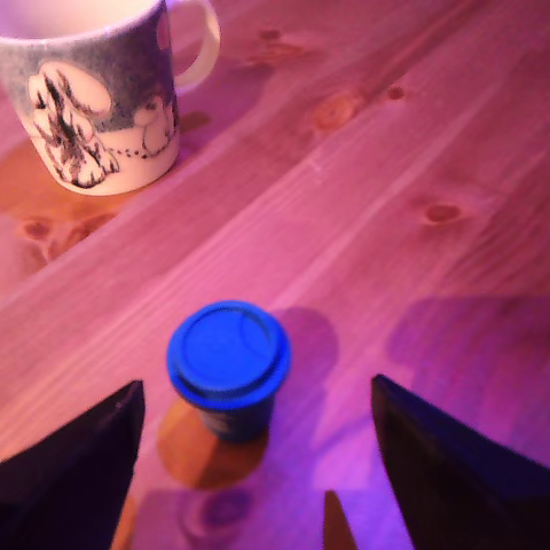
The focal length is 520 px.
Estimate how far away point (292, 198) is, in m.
0.250
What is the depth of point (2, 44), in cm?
20.2
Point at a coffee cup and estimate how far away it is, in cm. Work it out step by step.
Location: (229, 350)
Edges: (169, 347), (280, 387)
Size in pixels = √((280 − 169)² + (387 − 347)²) = 118 px
Physical size ≈ 3.4 cm
Distance from the camera = focal length × physical size ÷ size in pixels = 520 × 3.4 ÷ 118 = 15.0 cm
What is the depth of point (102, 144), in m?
0.235
